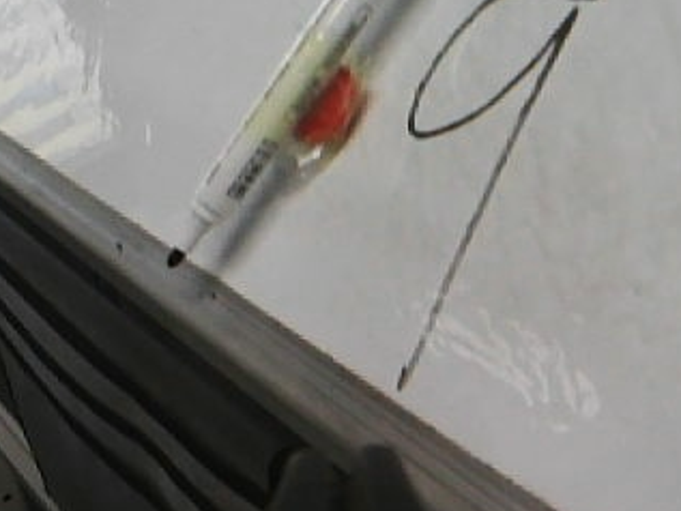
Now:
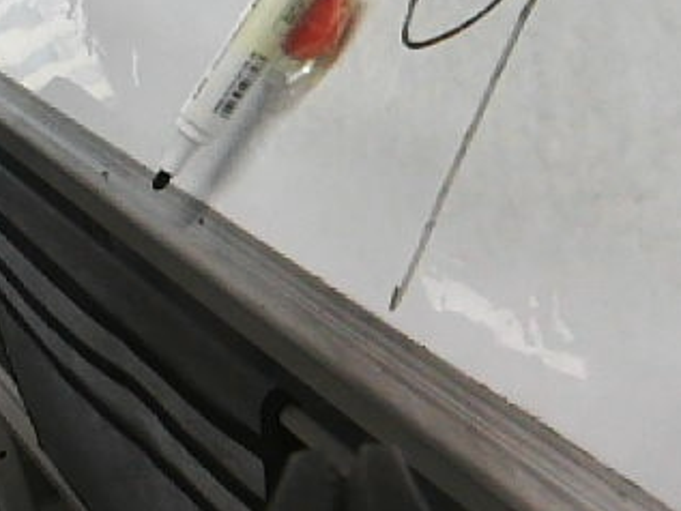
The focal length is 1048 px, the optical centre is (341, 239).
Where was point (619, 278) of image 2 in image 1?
[619, 367]
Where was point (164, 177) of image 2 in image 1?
[178, 255]
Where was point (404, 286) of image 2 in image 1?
[412, 367]
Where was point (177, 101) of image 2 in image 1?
[191, 184]
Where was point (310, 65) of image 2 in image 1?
[319, 150]
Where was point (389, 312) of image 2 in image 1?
[397, 391]
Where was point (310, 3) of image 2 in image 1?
[320, 93]
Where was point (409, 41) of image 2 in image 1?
[415, 131]
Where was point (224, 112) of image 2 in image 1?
[237, 194]
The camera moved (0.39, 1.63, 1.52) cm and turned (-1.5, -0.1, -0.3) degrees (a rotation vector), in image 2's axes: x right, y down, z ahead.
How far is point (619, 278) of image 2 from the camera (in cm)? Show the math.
Match in image 1: (619, 367)
Lens distortion: small
Corrected for the turn = (619, 367) rotated by (1.5, 0.1, 0.3) degrees = (620, 341)
Disparity in y = 341 − 278 = 63 px
Pixels from centre = 341 − 239 = 102 px
Depth = (focal length × move down − pixels from centre × move ahead) ÷ disparity = (1048 × 1.63 − 102 × 1.52) ÷ 63 = (1708.24 − 155.04) ÷ 63 = 1553.2 ÷ 63 = 24.7 cm
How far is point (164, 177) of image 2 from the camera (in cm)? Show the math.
Match in image 1: (178, 255)
Lens distortion: small
Corrected for the turn = (178, 255) rotated by (1.5, 0.1, 0.3) degrees = (180, 227)
Disparity in y = 227 − 177 = 50 px
Pixels from centre = 227 − 239 = -12 px
Depth = (focal length × move down − pixels from centre × move ahead) ÷ disparity = (1048 × 1.63 − (-12) × 1.52) ÷ 50 = (1708.24 − (-18.24)) ÷ 50 = 1726.48 ÷ 50 = 34.5 cm
